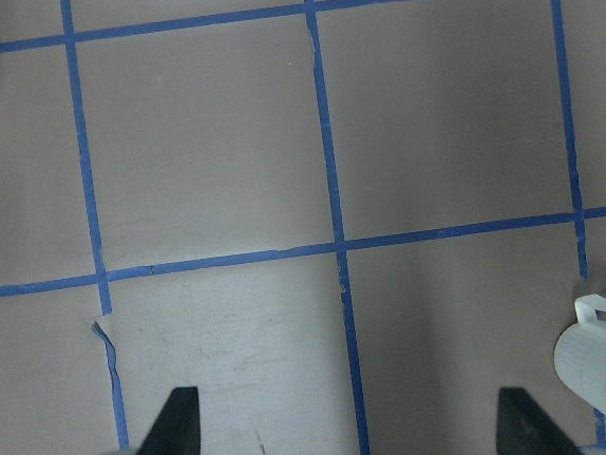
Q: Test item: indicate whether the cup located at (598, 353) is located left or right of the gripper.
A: right
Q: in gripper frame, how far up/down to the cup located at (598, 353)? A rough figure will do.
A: 0.08 m down
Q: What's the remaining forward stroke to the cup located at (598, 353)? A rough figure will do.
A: ~0.26 m
